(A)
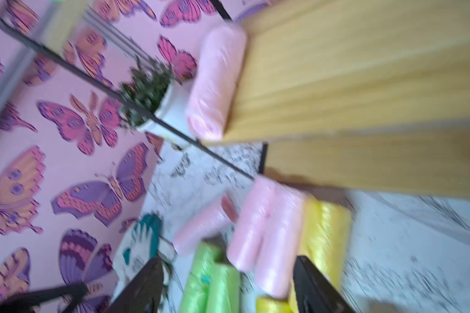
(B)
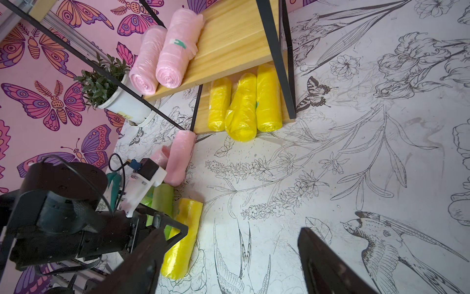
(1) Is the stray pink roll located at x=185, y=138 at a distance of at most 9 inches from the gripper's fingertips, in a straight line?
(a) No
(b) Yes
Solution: (a) No
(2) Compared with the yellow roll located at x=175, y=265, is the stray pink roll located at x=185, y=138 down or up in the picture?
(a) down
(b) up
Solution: (b) up
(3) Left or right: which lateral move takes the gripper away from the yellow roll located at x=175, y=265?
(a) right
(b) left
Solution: (a) right
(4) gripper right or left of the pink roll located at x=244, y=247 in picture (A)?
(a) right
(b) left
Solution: (b) left
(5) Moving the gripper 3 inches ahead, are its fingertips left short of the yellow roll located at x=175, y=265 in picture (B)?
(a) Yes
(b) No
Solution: (a) Yes
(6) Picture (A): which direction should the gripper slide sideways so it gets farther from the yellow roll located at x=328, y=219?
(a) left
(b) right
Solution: (a) left
